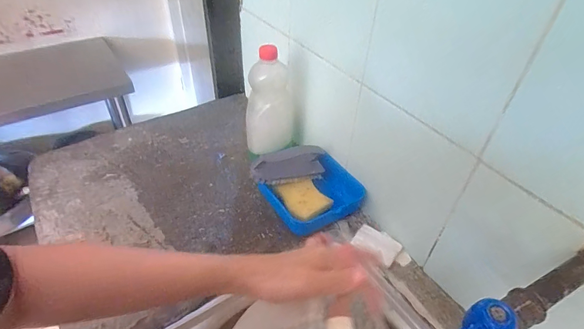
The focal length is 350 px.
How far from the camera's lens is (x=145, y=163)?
704 mm

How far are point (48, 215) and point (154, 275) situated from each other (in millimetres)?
399

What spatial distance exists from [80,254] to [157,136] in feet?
1.555

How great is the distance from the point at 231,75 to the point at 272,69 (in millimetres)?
1575

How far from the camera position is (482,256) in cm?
47.5

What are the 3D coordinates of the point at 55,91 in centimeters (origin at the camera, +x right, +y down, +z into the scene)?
(-109.4, -33.6, 160.5)

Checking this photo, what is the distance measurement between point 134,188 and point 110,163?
0.096 m

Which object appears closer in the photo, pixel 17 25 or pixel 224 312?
pixel 224 312

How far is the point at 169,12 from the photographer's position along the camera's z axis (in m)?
1.395

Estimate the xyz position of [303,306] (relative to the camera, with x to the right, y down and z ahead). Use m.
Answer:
(0.011, 0.134, 0.326)

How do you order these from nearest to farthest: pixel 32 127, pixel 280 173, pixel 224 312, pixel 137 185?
pixel 224 312 → pixel 280 173 → pixel 137 185 → pixel 32 127

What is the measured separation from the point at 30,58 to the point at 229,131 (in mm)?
1247

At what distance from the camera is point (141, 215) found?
23.78 inches

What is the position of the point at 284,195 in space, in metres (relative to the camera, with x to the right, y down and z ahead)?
(-0.014, 0.053, 0.597)

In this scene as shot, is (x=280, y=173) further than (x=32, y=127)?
No

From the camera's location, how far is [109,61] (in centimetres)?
147.1

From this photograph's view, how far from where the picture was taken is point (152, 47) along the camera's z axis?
139.2 cm

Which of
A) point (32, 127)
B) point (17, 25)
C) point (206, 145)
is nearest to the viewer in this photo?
point (206, 145)

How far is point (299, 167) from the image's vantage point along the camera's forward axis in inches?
23.65

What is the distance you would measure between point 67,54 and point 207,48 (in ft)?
2.011

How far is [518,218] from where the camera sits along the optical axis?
43.3 cm

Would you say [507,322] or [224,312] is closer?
[507,322]

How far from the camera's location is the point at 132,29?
1.442 m
